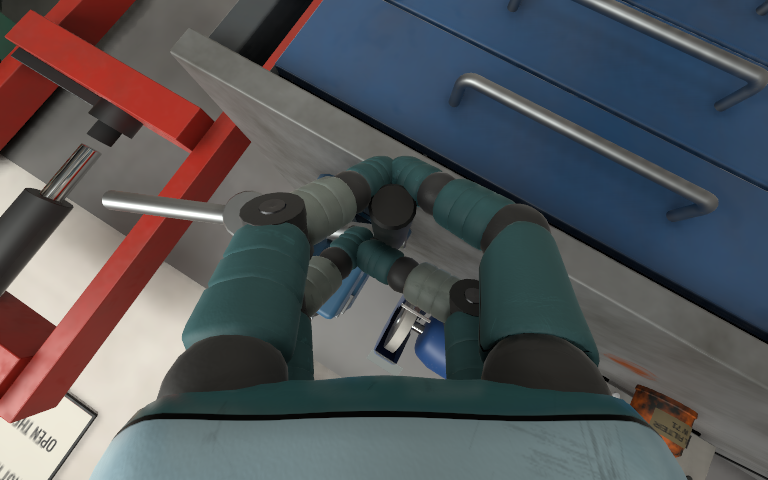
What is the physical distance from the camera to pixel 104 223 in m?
0.977

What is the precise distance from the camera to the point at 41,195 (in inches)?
25.47

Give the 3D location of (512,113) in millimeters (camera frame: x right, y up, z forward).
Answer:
(134, 131, 285)

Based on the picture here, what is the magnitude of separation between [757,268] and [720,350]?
0.104m

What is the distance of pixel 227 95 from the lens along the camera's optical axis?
297mm

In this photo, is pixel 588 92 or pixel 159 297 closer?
pixel 588 92

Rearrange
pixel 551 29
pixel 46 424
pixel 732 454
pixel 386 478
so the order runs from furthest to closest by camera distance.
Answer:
pixel 46 424
pixel 732 454
pixel 551 29
pixel 386 478

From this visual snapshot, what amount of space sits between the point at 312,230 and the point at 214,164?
28.29 inches

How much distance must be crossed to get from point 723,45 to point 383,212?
1.545 ft

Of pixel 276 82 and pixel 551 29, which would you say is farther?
pixel 551 29

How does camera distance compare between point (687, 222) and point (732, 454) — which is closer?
point (687, 222)

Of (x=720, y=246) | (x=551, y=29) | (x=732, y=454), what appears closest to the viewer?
(x=720, y=246)

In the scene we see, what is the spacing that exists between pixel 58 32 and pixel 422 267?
3.490ft

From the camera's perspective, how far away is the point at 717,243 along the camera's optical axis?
261 mm

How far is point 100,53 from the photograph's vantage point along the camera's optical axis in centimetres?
63.2

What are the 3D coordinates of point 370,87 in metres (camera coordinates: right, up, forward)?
(-0.014, 0.162, 0.291)

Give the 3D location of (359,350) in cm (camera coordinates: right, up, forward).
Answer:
(-7.9, -35.8, 89.1)

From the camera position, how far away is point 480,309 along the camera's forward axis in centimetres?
6.1

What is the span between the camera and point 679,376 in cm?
31.6

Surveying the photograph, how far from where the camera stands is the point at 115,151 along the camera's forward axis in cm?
101.3

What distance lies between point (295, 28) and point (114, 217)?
90.1cm

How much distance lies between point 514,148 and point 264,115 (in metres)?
0.261

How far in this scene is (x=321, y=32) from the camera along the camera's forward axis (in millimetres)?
303
